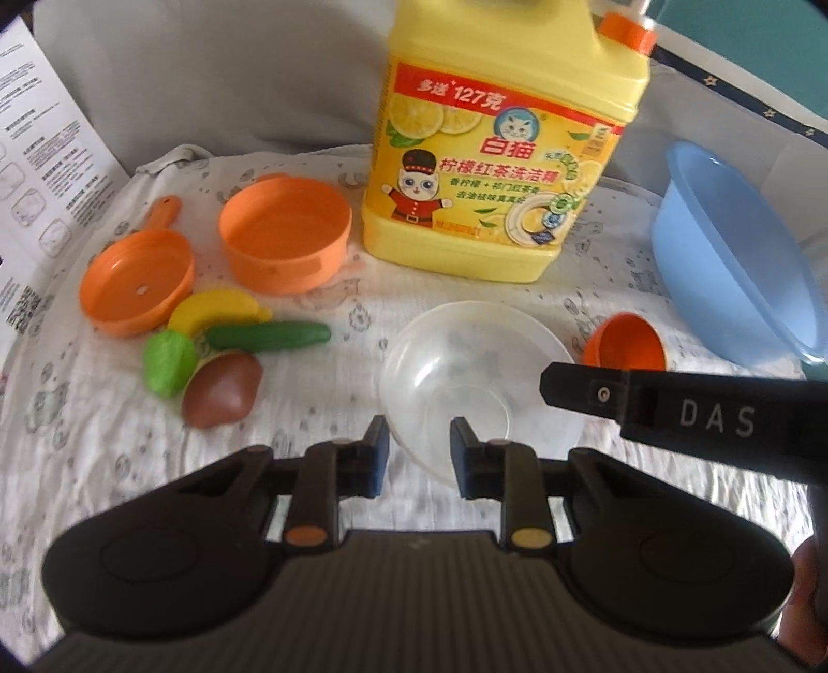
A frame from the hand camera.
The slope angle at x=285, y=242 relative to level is 6 deg.
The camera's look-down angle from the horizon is 57 deg.
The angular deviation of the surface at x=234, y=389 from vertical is 42 deg.
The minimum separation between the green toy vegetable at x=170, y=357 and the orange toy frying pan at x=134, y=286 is 2.2cm.
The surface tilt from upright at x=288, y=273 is 1 deg.
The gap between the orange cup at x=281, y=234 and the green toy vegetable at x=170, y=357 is 5.4cm.
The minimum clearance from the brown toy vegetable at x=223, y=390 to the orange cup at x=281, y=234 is 4.8cm.
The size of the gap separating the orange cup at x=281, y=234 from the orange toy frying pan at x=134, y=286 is 2.3cm.
